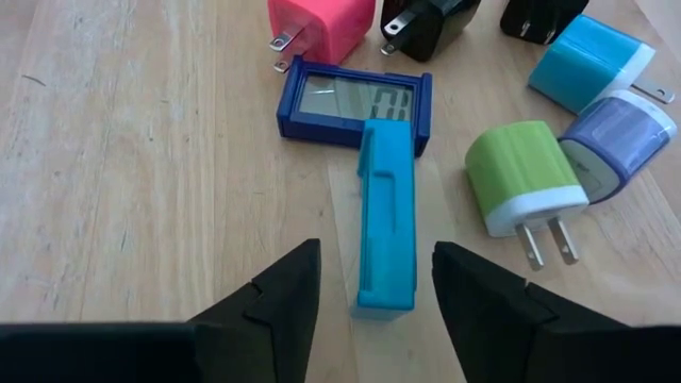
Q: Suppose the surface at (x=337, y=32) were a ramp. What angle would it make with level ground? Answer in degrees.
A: 84
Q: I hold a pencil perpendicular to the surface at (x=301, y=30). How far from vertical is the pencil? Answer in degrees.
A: 75
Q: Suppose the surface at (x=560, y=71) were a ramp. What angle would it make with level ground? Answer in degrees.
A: 81
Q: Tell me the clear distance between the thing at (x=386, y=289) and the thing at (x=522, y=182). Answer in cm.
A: 2.9
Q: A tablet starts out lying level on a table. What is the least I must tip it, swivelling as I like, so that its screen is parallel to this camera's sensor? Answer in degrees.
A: 25
